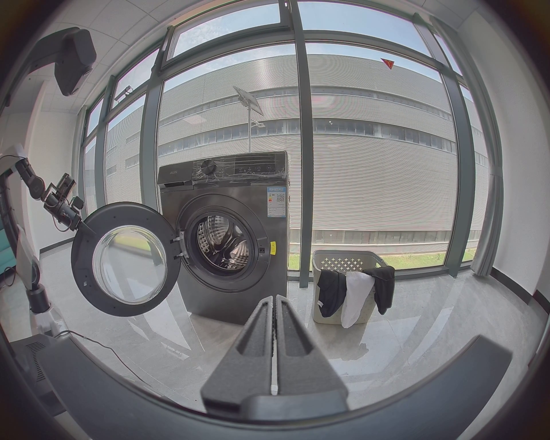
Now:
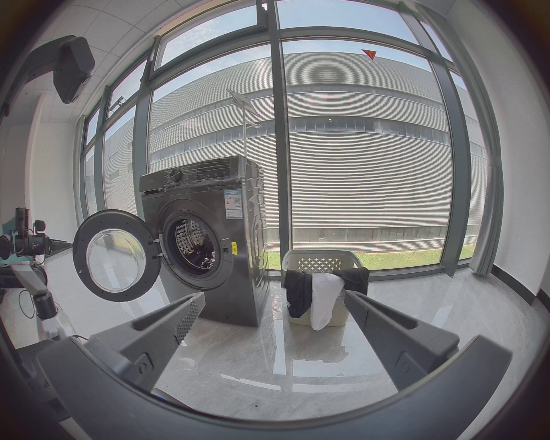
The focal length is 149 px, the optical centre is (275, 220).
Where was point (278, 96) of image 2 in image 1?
[304, 95]
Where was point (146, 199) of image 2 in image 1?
[166, 192]
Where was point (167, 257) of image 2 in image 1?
[188, 257]
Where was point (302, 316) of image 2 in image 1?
[333, 315]
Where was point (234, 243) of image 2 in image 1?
[273, 243]
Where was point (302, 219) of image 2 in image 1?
[322, 220]
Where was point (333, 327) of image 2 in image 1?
[357, 325]
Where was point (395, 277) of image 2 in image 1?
[405, 277]
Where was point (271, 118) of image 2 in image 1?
[295, 117]
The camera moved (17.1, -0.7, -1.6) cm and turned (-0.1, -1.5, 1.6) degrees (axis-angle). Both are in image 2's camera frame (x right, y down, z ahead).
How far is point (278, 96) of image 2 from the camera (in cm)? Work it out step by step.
Same point in image 1: (304, 95)
Lens distortion: too large to triangulate
Estimated depth ≈ 76.1 cm
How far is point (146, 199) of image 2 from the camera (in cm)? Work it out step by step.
Same point in image 1: (166, 192)
Lens distortion: too large to triangulate
Estimated depth ≈ 60.1 cm
